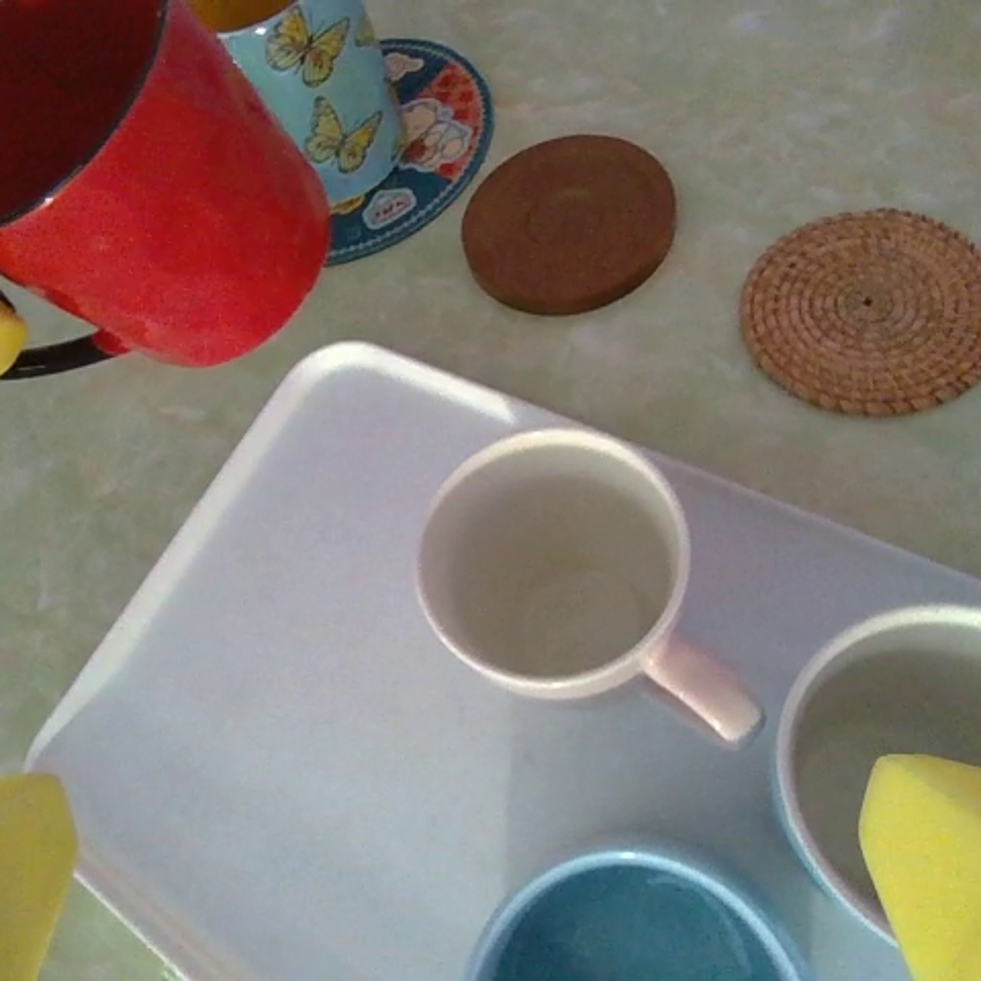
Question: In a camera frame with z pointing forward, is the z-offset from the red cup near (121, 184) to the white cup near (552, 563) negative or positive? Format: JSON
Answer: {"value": "positive"}

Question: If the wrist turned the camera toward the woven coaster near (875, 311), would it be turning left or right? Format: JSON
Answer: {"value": "right"}

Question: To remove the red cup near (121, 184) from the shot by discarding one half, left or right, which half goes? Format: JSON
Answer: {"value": "left"}

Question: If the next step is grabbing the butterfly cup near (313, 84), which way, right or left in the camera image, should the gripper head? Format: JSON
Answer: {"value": "left"}

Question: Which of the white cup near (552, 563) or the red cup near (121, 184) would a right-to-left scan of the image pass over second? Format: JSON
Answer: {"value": "the red cup"}

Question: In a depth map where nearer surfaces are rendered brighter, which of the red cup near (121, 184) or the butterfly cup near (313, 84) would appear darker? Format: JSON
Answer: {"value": "the butterfly cup"}

